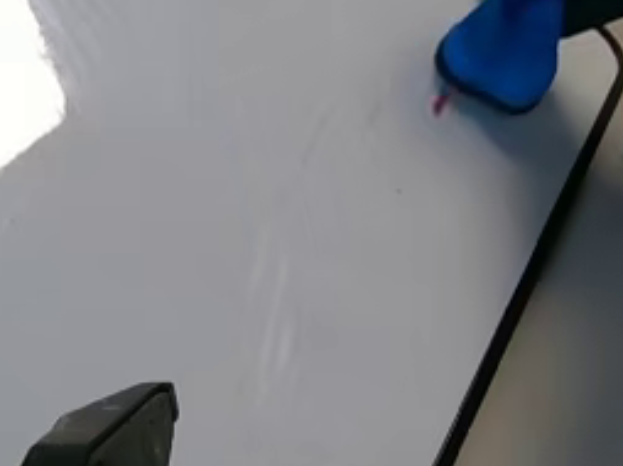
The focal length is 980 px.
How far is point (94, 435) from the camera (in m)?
0.103
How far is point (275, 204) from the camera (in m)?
0.247
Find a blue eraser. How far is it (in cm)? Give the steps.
Position in the image: (496, 57)
Edges: (444, 38), (557, 56)
Size in the image = √((557 - 444)² + (56 - 38)²) = 114 px
True size ≈ 3.6 cm
Depth = focal length · true size / size in the image = 980 · 3.6 / 114 = 30.9 cm
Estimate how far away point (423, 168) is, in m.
0.279
